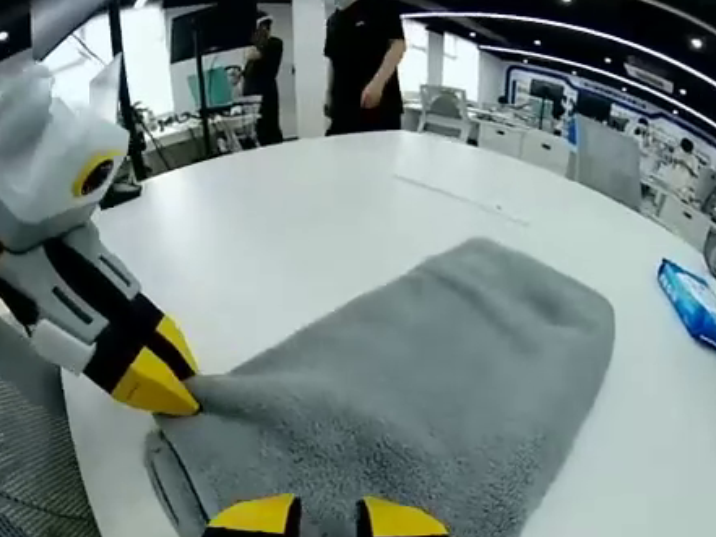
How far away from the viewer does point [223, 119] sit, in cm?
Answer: 197 centimetres.
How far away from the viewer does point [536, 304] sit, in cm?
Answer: 26 centimetres.
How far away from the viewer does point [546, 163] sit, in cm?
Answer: 211 centimetres.
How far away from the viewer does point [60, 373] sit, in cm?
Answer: 19 centimetres.
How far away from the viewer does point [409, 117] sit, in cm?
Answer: 283 centimetres.
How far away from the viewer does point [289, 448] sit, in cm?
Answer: 14 centimetres.
